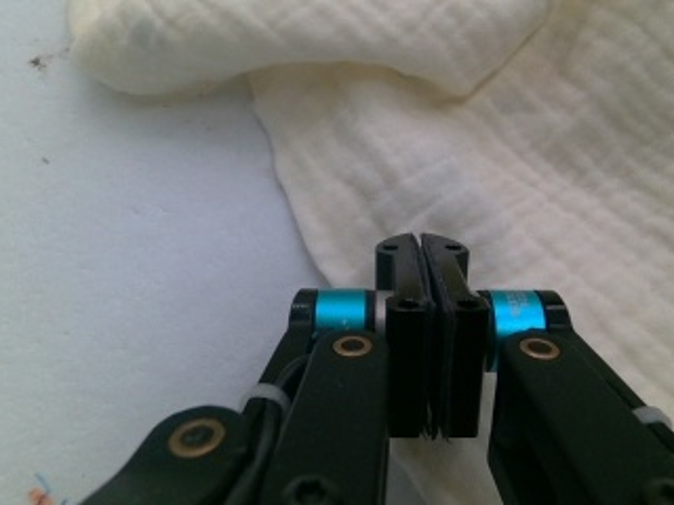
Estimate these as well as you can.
From the viewpoint of this photo, the surface at (506, 329) is 78 mm away.
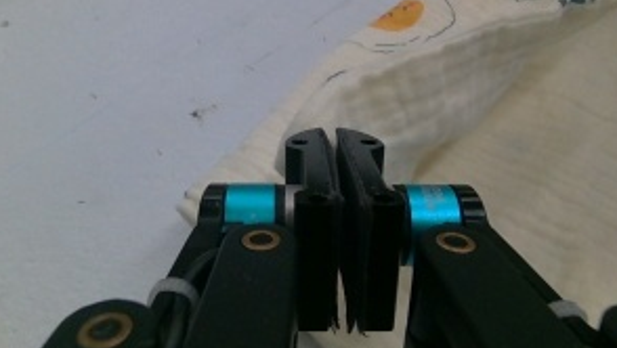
From the viewpoint of this photo, the surface at (32, 340) is 151 mm away.
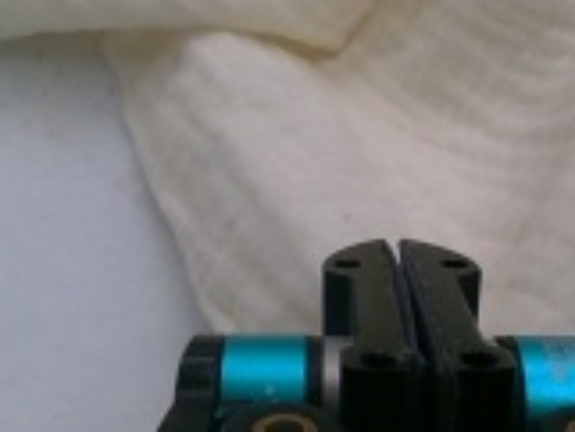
From the viewpoint of this photo, the surface at (548, 80) is 166 mm away.
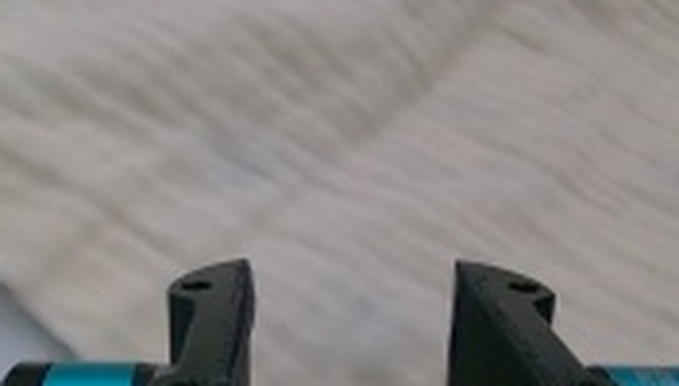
From the viewpoint of this photo, the surface at (275, 183) is 176 mm away.
